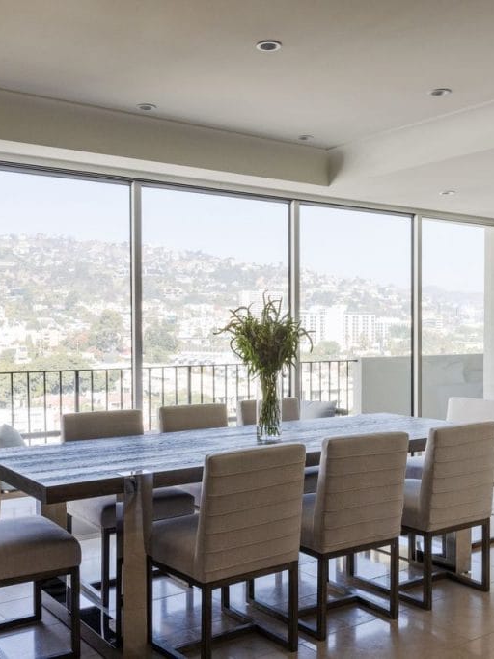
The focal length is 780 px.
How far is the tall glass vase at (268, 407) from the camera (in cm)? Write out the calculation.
Endpoints: (268, 374), (268, 442)
Real size ≈ 36.8 cm
Apparent size = 442 - 374 = 68 px
Depth = focal length × real size / apparent size = 780 × 36.8 / 68 = 422.1 cm
